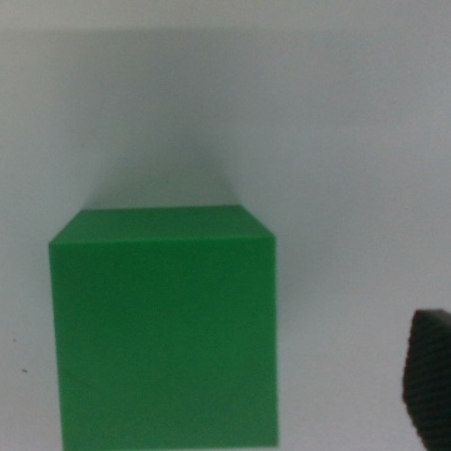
Input: From where the fingers are now, what move reaches the green cube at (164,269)? Give all three directions. Use centimeters. No need to be exact. Reply in plain English.
Output: That's 0cm left, 1cm up and 2cm forward.
